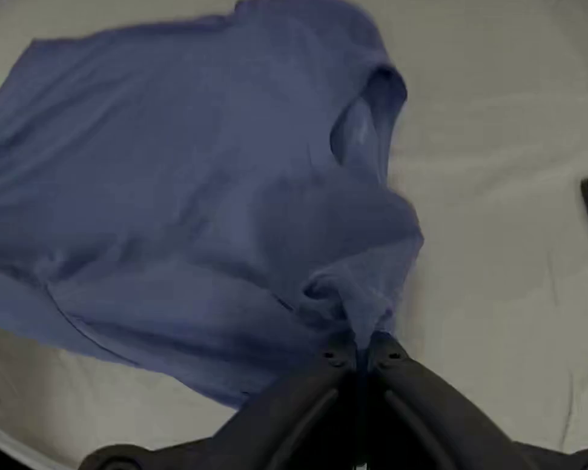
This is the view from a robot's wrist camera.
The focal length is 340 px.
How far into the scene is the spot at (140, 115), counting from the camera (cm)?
30.9

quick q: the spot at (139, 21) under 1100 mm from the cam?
Yes.

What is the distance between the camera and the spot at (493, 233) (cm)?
26.2

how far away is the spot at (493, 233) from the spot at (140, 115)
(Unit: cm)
34.8

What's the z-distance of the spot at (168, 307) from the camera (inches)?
9.1

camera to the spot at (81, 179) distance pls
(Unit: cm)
29.4

